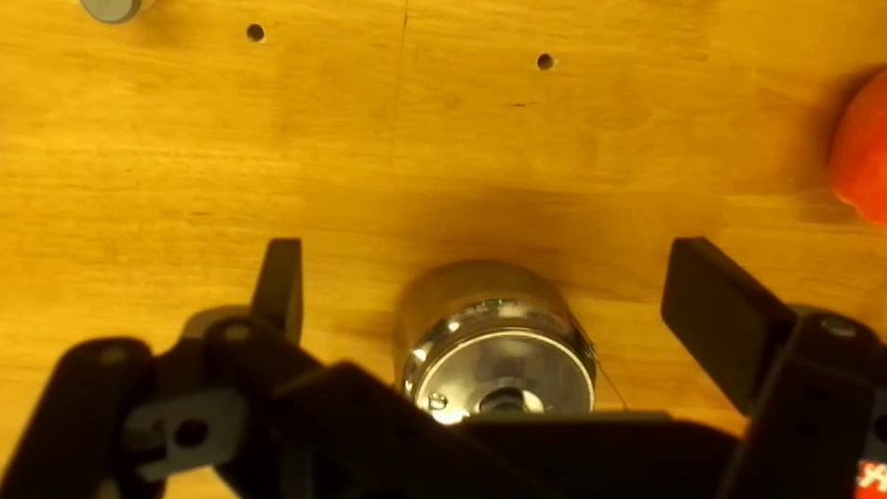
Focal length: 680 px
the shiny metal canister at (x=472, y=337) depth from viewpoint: 35.3 centimeters.
